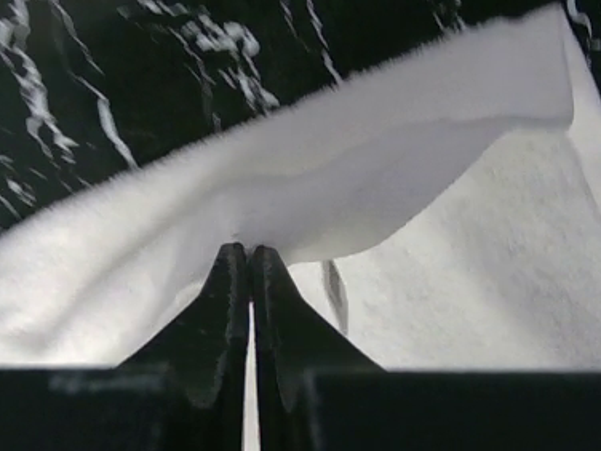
[INFO] distance from camera to the cloth located at (381, 170): 290 millimeters
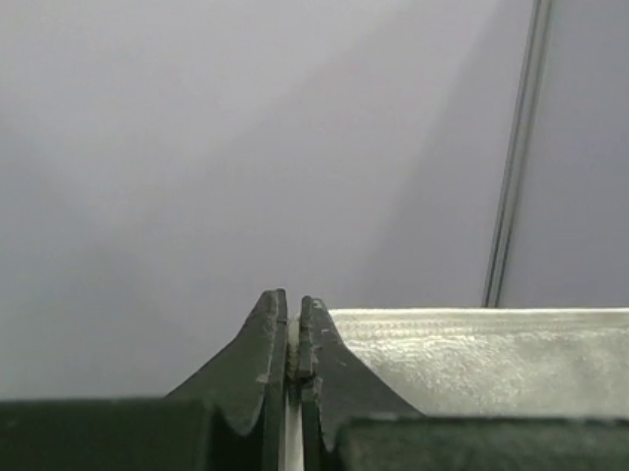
[INFO] distance from camera to the spot at pixel (571, 61): 1078 millimeters
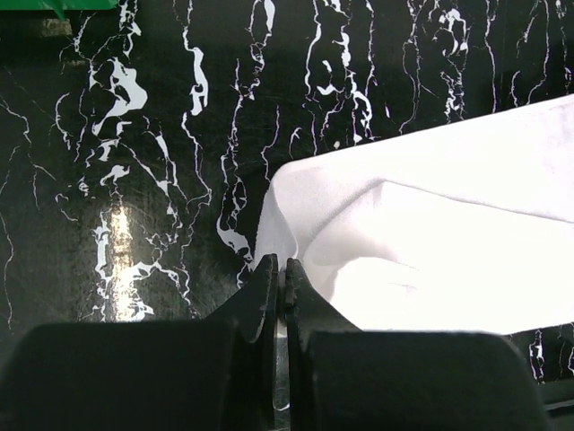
[INFO] distance from camera to the cloth located at (430, 242): 340 millimeters
